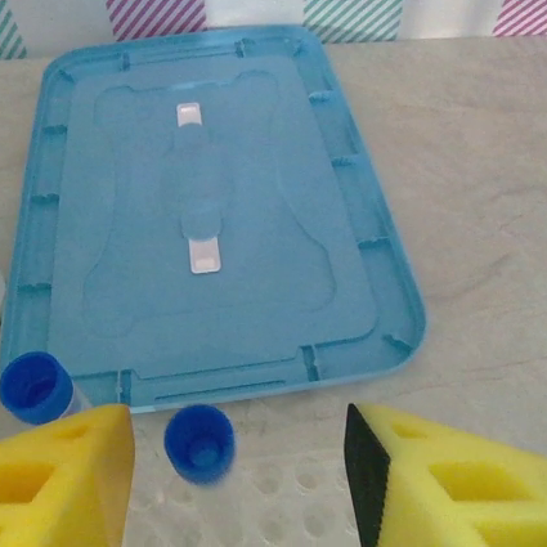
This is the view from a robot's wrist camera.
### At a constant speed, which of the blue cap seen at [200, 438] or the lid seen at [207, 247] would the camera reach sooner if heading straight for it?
the blue cap

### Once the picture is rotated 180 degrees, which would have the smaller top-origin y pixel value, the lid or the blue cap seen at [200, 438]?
the blue cap

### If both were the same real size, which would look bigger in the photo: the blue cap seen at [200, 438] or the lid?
the blue cap

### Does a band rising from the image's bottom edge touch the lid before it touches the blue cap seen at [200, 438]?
no

